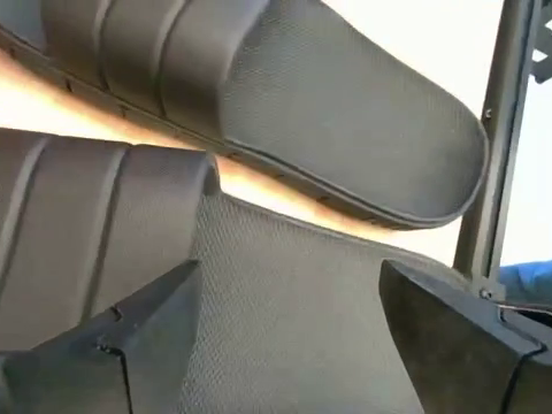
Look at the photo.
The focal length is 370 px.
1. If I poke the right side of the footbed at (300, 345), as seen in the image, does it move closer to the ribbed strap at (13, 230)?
Yes.
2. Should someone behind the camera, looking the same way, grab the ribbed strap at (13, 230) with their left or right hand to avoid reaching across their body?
Left.
